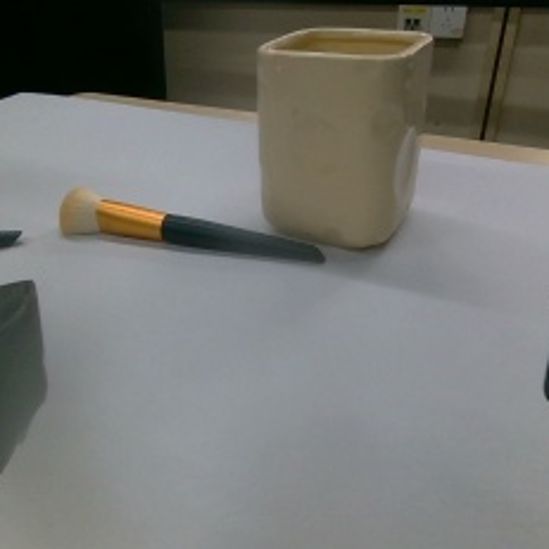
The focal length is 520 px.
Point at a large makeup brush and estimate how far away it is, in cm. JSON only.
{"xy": [91, 215], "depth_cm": 32.4}
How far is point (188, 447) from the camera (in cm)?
19.1
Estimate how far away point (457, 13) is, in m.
1.304
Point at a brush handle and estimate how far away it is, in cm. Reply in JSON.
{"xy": [186, 231], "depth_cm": 30.9}
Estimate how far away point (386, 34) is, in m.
0.304
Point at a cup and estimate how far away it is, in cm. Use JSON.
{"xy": [343, 77], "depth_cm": 24.9}
